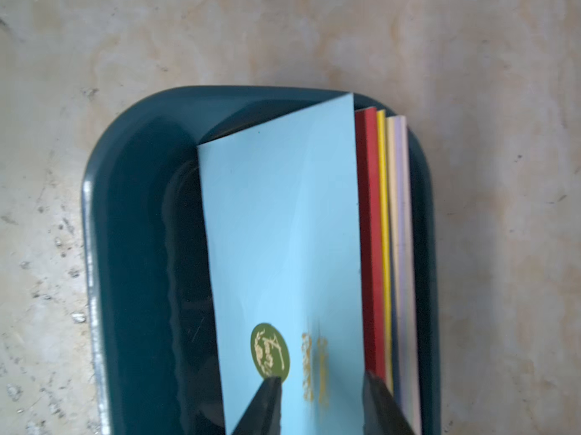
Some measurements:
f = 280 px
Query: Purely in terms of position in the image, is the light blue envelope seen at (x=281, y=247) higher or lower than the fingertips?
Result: Higher.
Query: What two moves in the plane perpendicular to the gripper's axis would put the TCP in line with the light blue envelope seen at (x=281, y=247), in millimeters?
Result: 14 mm to the left; 30 mm up.
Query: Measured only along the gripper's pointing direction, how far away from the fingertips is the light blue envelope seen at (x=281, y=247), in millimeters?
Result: Approximately 40 mm.
